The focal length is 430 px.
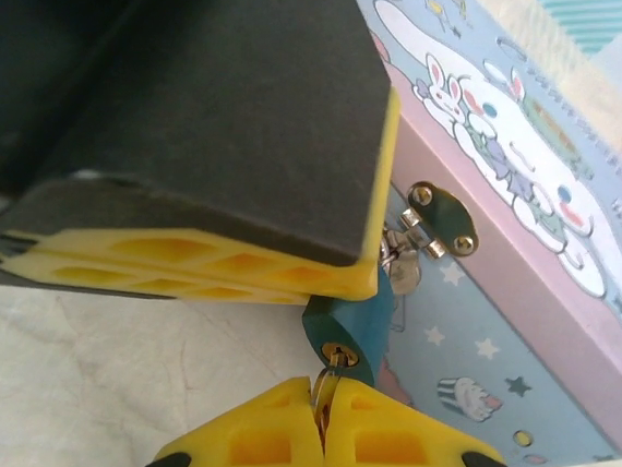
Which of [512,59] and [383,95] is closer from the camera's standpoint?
[383,95]

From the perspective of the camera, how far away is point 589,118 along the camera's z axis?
1.207 ft

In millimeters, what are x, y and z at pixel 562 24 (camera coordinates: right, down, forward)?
(261, -217, 442)

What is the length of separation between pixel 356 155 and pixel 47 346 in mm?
125

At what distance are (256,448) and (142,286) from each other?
0.111 feet

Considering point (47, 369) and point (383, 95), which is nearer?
point (383, 95)

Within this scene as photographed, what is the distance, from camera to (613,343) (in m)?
0.102

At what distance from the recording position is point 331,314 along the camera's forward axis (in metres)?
0.082

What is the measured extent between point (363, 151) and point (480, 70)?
0.112 metres

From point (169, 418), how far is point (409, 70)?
0.429 ft

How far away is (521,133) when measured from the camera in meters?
0.139

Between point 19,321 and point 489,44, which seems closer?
point 19,321

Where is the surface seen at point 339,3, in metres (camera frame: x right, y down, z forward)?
(0.004, -0.034, 0.063)

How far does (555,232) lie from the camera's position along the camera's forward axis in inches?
4.55

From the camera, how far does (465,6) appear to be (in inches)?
6.99

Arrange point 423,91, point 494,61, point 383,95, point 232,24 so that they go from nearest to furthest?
point 232,24 < point 383,95 < point 423,91 < point 494,61

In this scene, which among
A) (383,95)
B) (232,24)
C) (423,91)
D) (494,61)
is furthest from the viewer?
(494,61)

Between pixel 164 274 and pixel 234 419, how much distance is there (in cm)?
3.1

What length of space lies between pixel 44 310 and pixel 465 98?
0.488 ft

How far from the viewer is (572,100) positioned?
0.368 meters

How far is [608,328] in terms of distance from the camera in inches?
4.07

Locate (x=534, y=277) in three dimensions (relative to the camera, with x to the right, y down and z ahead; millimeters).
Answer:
(53, 11, 101)

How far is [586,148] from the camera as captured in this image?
16.6 centimetres
